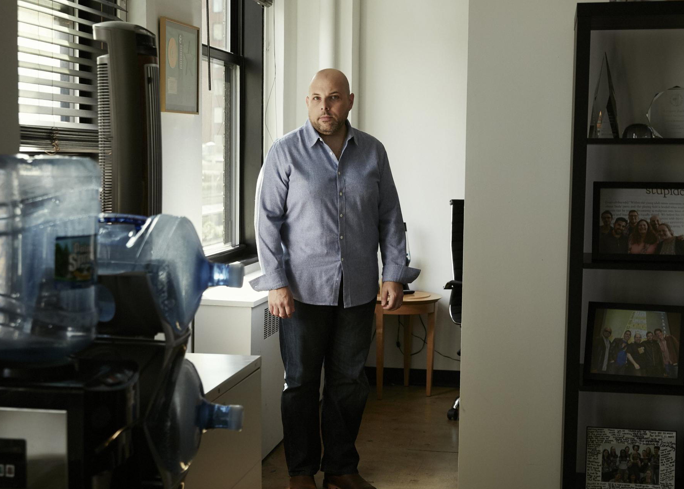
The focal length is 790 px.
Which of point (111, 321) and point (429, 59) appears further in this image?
point (429, 59)

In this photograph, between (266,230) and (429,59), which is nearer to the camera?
(266,230)

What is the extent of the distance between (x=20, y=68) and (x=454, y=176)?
2.95 meters

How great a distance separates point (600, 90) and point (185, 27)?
1.64m

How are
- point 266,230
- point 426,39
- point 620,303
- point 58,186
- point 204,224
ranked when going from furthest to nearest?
point 426,39
point 204,224
point 266,230
point 620,303
point 58,186

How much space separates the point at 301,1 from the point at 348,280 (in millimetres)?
2413

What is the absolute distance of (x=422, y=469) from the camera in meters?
3.43

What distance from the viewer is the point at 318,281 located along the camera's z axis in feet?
9.56

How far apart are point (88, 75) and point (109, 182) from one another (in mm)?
975

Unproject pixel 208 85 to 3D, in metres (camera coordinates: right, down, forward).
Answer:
(-0.65, -0.78, 3.85)

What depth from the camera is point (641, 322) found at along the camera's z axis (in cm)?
232

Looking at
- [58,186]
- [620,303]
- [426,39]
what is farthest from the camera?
[426,39]

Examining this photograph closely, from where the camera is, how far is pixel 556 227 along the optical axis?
2.43m

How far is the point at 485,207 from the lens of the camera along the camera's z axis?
247 centimetres

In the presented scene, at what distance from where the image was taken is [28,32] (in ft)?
7.78

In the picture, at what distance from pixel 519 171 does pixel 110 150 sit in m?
1.28

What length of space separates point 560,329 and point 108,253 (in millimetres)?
1597

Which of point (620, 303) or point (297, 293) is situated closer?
point (620, 303)

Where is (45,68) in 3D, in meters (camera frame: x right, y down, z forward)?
(-0.91, -0.54, 2.40)

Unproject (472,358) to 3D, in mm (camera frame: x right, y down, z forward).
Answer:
(421, 367, 2529)

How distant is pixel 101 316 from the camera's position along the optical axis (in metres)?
1.16

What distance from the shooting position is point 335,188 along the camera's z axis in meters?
2.94

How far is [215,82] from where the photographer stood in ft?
13.6
